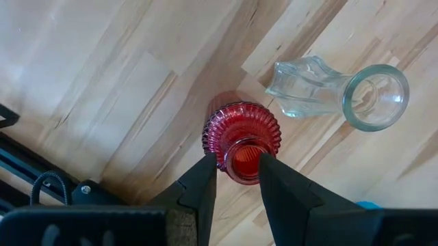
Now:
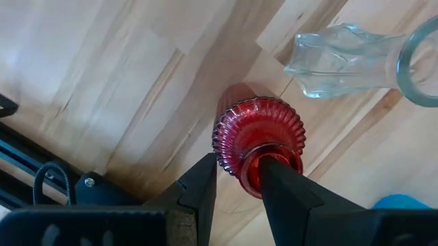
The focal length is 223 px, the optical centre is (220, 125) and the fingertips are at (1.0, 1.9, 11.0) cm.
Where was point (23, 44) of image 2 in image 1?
[29, 61]
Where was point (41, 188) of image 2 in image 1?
[38, 196]
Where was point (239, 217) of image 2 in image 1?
[224, 223]
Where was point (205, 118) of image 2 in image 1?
[195, 133]
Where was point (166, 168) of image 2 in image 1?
[158, 177]
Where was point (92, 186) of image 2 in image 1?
[88, 193]
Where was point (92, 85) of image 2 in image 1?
[92, 99]
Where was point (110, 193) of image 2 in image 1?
[105, 200]
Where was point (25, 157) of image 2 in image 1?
[25, 166]
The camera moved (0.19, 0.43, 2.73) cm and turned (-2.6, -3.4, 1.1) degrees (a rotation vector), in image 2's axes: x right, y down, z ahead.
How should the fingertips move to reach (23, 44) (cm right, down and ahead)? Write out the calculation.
Match in image 1: (29, 61)
Lens distortion: small
With the camera's turn undone = (29, 61) rotated by (2.6, 3.4, -1.1) degrees = (47, 57)
Parallax in x = 47 - 23 = 24 px
Pixels from centre = 47 - 220 = -173 px
Depth = (focal length * move right - pixels from centre * move ahead) / parallax = (223 * 0.19 - (-173) * 2.73) / 24 = (42.37 - (-472.29)) / 24 = 514.66 / 24 = 21.4 cm
Right of the camera: about -19.2 cm
Down from the camera: about -7.9 cm
Offset = (right, down, depth) - fingertips = (-19.2, -7.9, 21.4) - (1.0, 1.9, 11.0) = (-20.2, -9.8, 10.4) cm
Would closing now pinch that exact spot? no
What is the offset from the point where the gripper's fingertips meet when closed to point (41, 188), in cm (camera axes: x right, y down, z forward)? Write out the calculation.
Match in image 1: (38, 196)
Lens distortion: small
With the camera's turn undone = (38, 196) rotated by (2.6, 3.4, -1.1) degrees = (62, 185)
Parallax in x = 62 - 41 = 21 px
Pixels from centre = 62 - 220 = -158 px
Depth = (focal length * move right - pixels from centre * move ahead) / parallax = (223 * 0.19 - (-158) * 2.73) / 21 = (42.37 - (-431.34)) / 21 = 473.71 / 21 = 22.6 cm
Right of the camera: about -18.5 cm
Down from the camera: about 6.6 cm
Offset = (right, down, depth) - fingertips = (-18.5, 6.6, 22.6) - (1.0, 1.9, 11.0) = (-19.5, 4.7, 11.6) cm
Would closing now pinch that exact spot? no
